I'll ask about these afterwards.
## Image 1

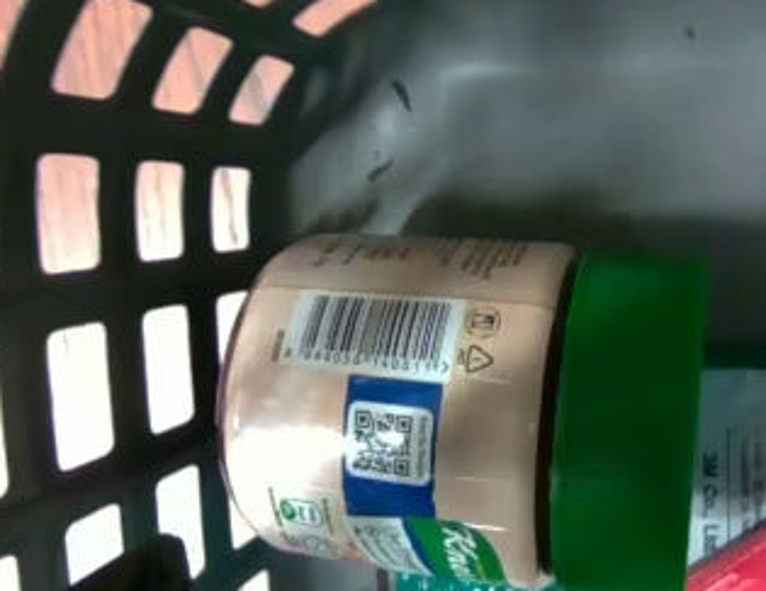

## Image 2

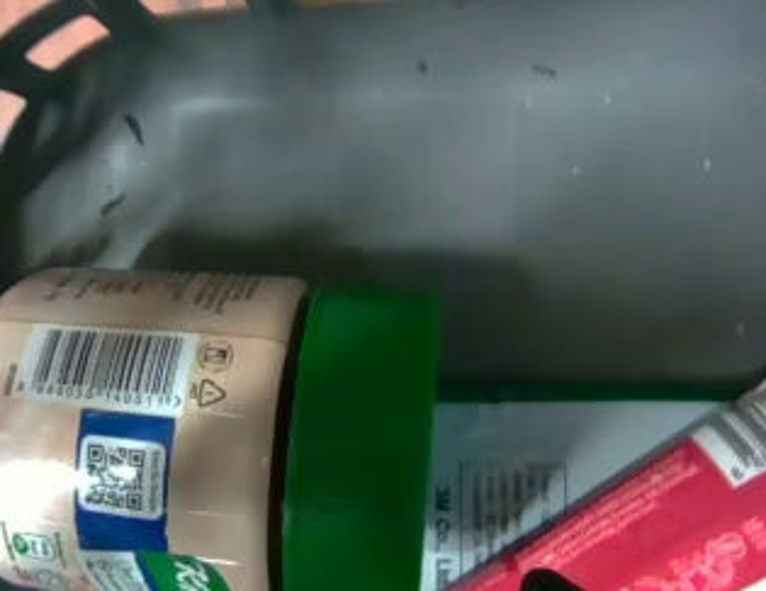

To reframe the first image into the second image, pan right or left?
right
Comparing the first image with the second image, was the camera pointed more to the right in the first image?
no
